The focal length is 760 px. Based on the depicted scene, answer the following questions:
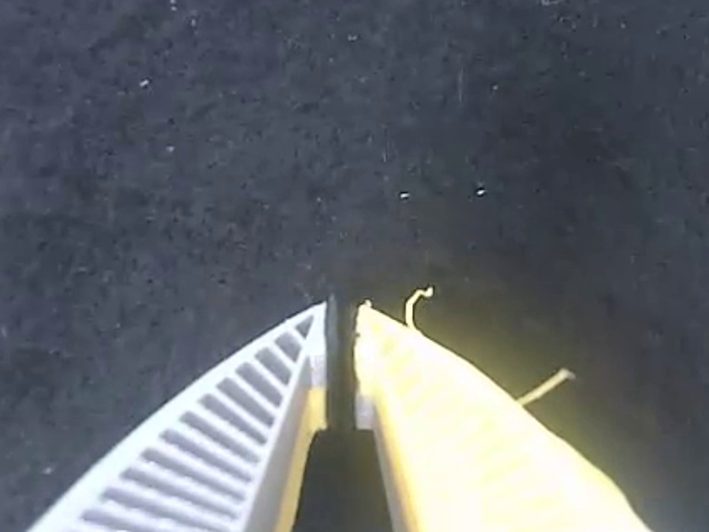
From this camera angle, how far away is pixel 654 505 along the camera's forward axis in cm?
15.8

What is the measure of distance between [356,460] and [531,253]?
54 mm

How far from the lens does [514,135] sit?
15.7 cm

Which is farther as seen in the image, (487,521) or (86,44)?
(86,44)

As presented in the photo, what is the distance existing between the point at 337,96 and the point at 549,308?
0.061 m

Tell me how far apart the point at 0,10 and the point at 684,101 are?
14.0 cm

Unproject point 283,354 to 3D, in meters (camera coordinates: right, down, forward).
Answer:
(-0.011, 0.013, 0.118)

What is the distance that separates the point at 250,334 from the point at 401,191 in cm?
4.0

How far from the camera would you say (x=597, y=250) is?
0.523 feet

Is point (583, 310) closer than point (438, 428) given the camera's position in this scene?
No

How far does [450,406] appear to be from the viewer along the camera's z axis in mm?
104

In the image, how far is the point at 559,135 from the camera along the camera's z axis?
0.523 ft

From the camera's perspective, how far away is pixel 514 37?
158 millimetres

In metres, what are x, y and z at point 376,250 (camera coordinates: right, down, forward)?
(0.004, -0.003, 0.148)

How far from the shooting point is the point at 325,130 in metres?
0.147

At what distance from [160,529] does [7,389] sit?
0.186ft

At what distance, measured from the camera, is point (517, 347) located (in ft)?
0.503

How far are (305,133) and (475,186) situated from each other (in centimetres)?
3.6

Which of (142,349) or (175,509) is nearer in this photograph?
(175,509)

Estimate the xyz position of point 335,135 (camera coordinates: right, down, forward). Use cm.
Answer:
(-0.4, -2.5, 14.7)

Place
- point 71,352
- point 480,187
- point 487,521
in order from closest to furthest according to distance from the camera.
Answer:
point 487,521 → point 71,352 → point 480,187

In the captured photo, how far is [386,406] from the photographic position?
10.8cm

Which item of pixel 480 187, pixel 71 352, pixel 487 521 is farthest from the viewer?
pixel 480 187
